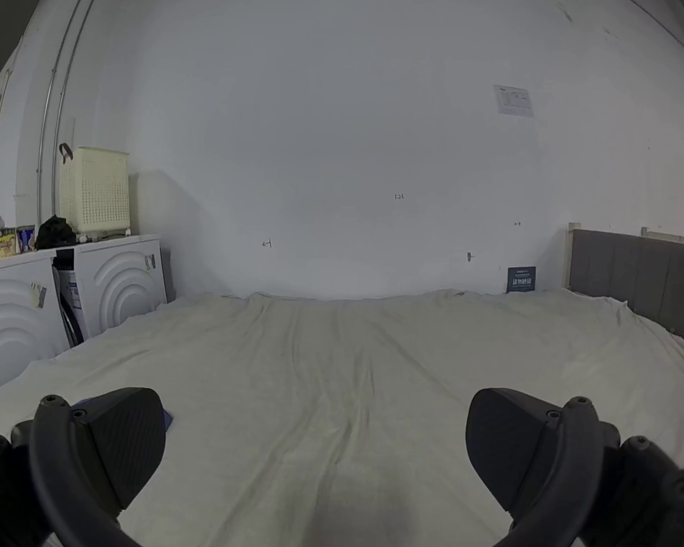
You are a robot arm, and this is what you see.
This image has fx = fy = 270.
Operator: What's the depth to the spot at pixel <294, 250>?
A) 679 mm
B) 1276 mm
Robot: B)
Operator: Measure how much further back the spot at pixel <154, 262> is relative to the spot at pixel <495, 414>.
A) 1103 mm
B) 545 mm
Robot: A)
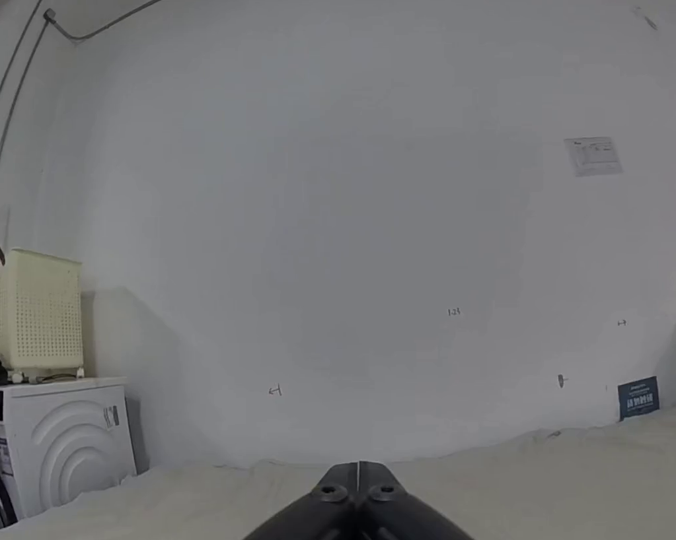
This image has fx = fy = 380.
Operator: What's the depth to the spot at pixel <493, 331>?
A) 622 mm
B) 1147 mm
Robot: B)
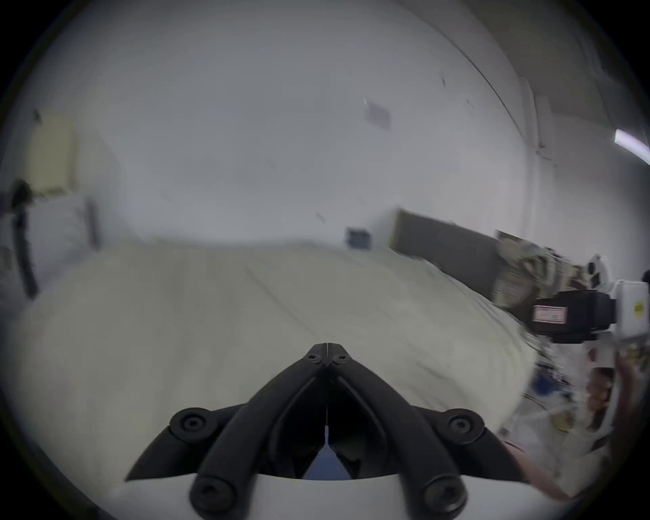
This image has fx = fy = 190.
Operator: What's the depth to the spot at pixel <406, 108>?
A) 395 mm
B) 1138 mm
C) 670 mm
D) 1933 mm
Robot: B)
